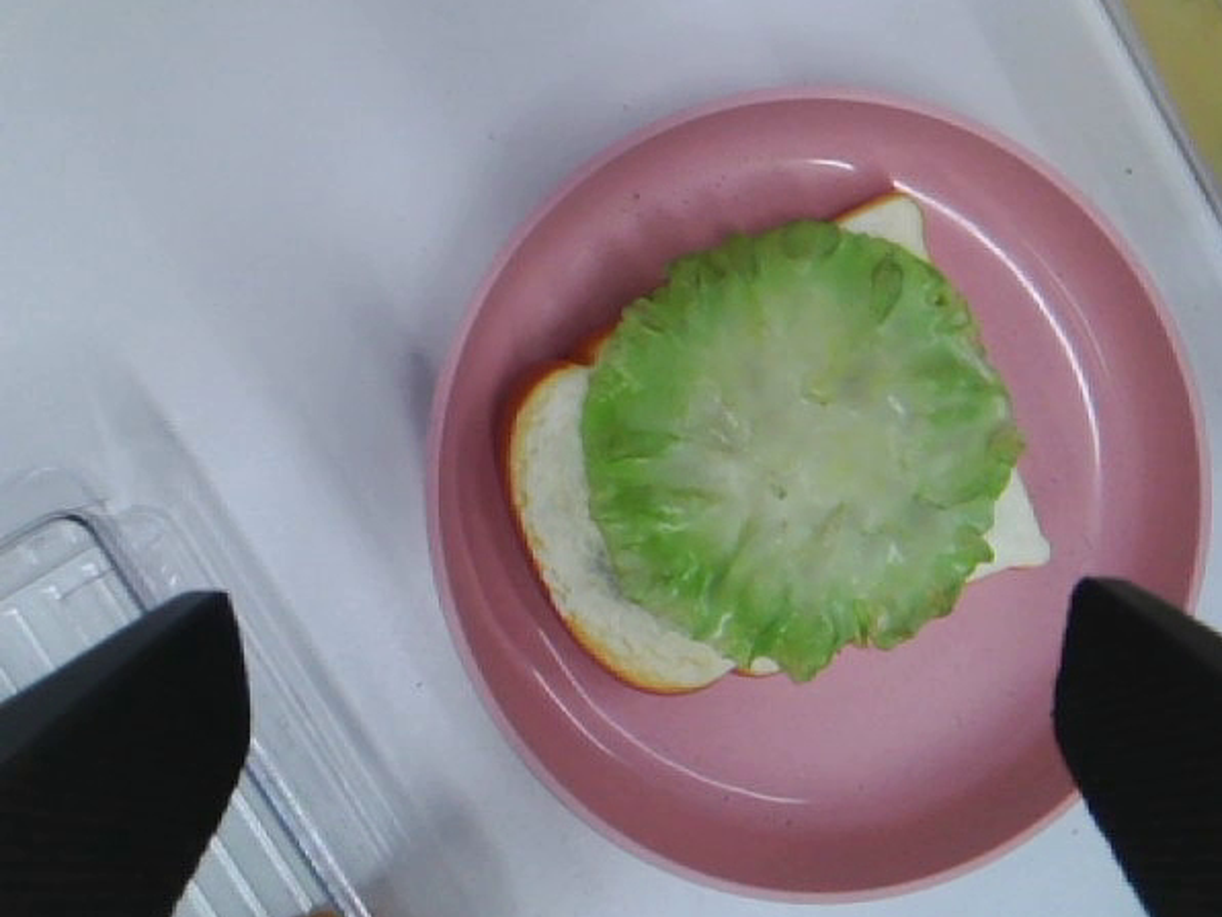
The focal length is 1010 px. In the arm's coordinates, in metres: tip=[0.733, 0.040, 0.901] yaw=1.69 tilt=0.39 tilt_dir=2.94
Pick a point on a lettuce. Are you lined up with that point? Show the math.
Lettuce: at (800, 433)
Going straight down, the gripper lands at: (571, 516)
Offset right in the picture: about 0.058 m
Offset up in the picture: about 0.022 m
Picture right, in the arm's axes = (cos(yaw), sin(yaw)) = (cos(1.69), sin(1.69)) = (-0.119, 0.993)
Picture up, in the arm's axes = (-sin(yaw), cos(yaw)) = (-0.993, -0.119)
Move = offset right * picture right + offset up * picture up = 0.058 * (-0.119, 0.993) + 0.022 * (-0.993, -0.119) = (-0.029, 0.055) m
Target = tip + move = (0.733, 0.040) + (-0.029, 0.055) = (0.704, 0.095) m
Length of the move = sqrt((-0.029)^2 + 0.055^2) = 0.062 m
Lined up (within 0.02 m)? 0.062 >= 0.02, so no
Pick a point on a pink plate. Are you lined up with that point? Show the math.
Pink plate: at (876, 778)
Going straight down, the gripper lands at: (571, 516)
Offset right in the picture: about 0.090 m
Offset up in the picture: about -0.076 m
Picture right, in the arm's axes = (cos(yaw), sin(yaw)) = (cos(1.69), sin(1.69)) = (-0.119, 0.993)
Picture up, in the arm's axes = (-sin(yaw), cos(yaw)) = (-0.993, -0.119)
Move = offset right * picture right + offset up * picture up = 0.090 * (-0.119, 0.993) + (-0.076) * (-0.993, -0.119) = (0.065, 0.098) m
Target = tip + move = (0.733, 0.040) + (0.065, 0.098) = (0.798, 0.138) m
Length of the move = sqrt(0.065^2 + 0.098^2) = 0.118 m
Lined up (within 0.02 m)? 0.118 >= 0.02, so no
